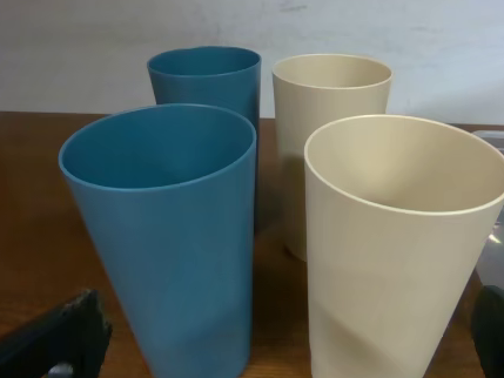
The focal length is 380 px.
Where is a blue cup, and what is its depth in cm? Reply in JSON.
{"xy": [228, 74], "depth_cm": 27.4}
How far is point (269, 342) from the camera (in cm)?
27.8
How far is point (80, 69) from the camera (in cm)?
63.2
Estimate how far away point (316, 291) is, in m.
0.182
